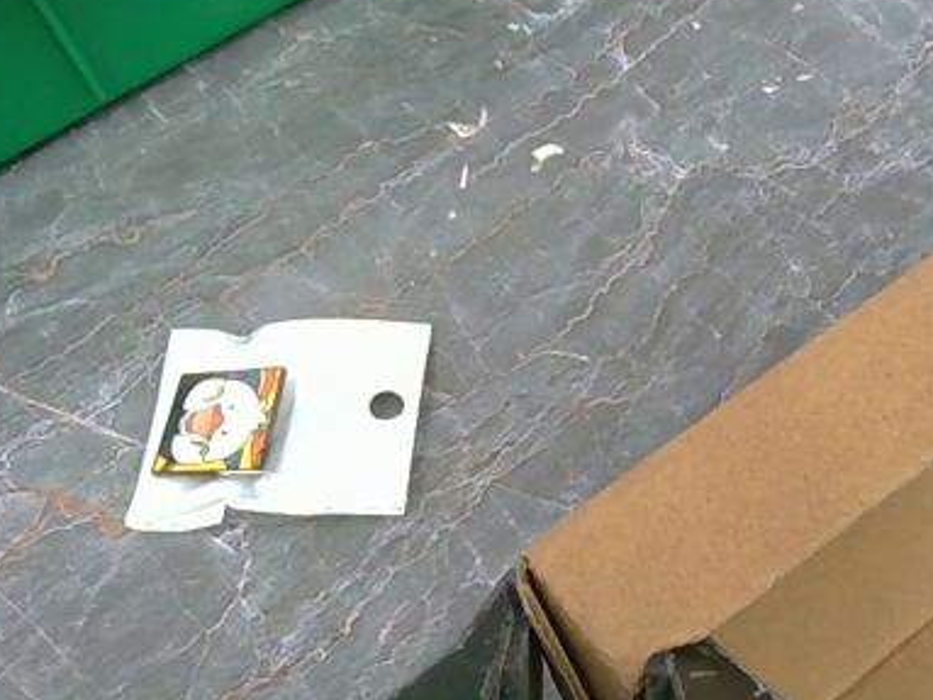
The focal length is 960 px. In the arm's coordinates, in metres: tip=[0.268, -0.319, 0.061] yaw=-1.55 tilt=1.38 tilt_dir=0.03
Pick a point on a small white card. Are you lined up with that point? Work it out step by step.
Small white card: pixel (337, 423)
Spot straight below the gripper: (589, 598)
Error right in the picture ≈ -0.059 m
Error up in the picture ≈ 0.058 m
Picture right, in the arm's axes = (cos(yaw), sin(yaw)) = (cos(-1.55), sin(-1.55)) = (0.021, -1.000)
Picture up, in the arm's axes = (-sin(yaw), cos(yaw)) = (1.000, 0.021)
Move = error right × picture right + error up × picture up = -0.059 × (0.021, -1.000) + 0.058 × (1.000, 0.021) = (0.057, 0.060) m
New position = tip + move = (0.268, -0.319) + (0.057, 0.060) = (0.325, -0.259) m
Distance to move = √(0.057² + 0.060²) = 0.083 m
Lined up (within 0.02 m)? 0.083 ≥ 0.02, so no
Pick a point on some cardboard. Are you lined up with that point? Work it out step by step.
Cardboard: pixel (912, 530)
Spot straight below the gripper: (589, 598)
Error right in the picture ≈ 0.064 m
Error up in the picture ≈ 0.029 m
Picture right, in the arm's axes = (cos(yaw), sin(yaw)) = (cos(-1.55), sin(-1.55)) = (0.021, -1.000)
Picture up, in the arm's axes = (-sin(yaw), cos(yaw)) = (1.000, 0.021)
Move = error right × picture right + error up × picture up = 0.064 × (0.021, -1.000) + 0.029 × (1.000, 0.021) = (0.030, -0.063) m
New position = tip + move = (0.268, -0.319) + (0.030, -0.063) = (0.298, -0.382) m
Distance to move = √(0.030² + (-0.063)²) = 0.070 m
Lined up (within 0.02 m)? 0.070 ≥ 0.02, so no
